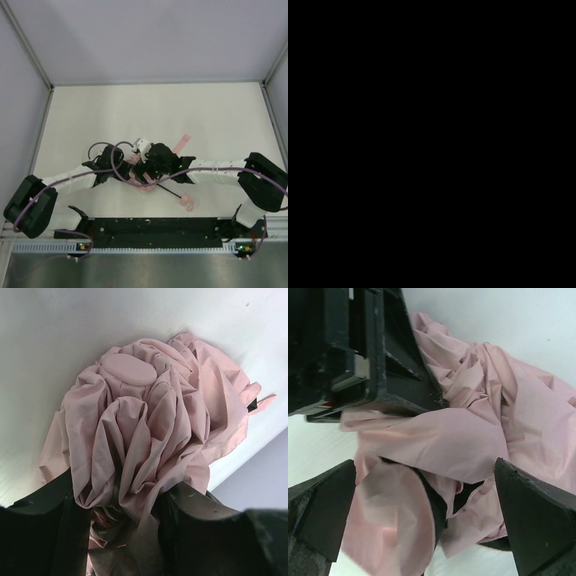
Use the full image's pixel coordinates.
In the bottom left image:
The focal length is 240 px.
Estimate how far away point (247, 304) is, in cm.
16.9
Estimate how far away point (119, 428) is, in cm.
9.8
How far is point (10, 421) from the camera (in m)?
0.12
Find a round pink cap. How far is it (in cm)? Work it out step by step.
Pixel: (130, 370)
Opposite edges: (106, 358), (154, 381)
Size in pixels = √((154 − 106)² + (381 − 358)²) = 53 px
Physical size ≈ 2.5 cm
Distance from the camera = focal length × physical size ÷ size in pixels = 240 × 2.5 ÷ 53 = 11.3 cm
